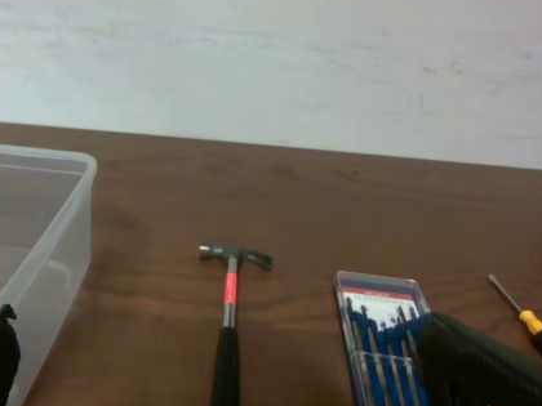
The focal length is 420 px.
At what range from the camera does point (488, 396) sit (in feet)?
0.251

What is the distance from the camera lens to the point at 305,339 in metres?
0.324

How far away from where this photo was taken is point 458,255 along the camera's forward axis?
17.88 inches

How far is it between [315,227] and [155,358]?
230mm

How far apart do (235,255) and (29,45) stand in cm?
38.8

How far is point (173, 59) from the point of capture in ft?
1.740

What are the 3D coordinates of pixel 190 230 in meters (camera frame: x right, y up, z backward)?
(-0.083, -0.028, -0.420)

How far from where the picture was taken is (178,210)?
1.460ft

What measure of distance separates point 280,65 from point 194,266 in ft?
1.026

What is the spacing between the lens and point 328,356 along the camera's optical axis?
0.315m

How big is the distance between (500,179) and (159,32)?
51.0 cm

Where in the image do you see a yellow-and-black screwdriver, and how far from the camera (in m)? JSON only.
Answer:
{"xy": [533, 325], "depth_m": 0.366}

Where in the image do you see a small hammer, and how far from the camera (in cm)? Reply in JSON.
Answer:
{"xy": [230, 325], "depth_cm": 32.1}

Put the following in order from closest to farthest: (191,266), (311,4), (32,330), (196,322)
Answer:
(32,330) → (196,322) → (191,266) → (311,4)

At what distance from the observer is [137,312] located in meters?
0.316

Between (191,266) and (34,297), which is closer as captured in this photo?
(34,297)

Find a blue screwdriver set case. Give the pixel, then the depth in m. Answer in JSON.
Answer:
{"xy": [383, 343], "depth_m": 0.329}

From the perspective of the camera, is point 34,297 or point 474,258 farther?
point 474,258

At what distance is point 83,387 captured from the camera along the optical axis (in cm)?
25.7

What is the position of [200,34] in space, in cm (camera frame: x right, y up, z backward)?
(-9.0, 21.5, -52.0)
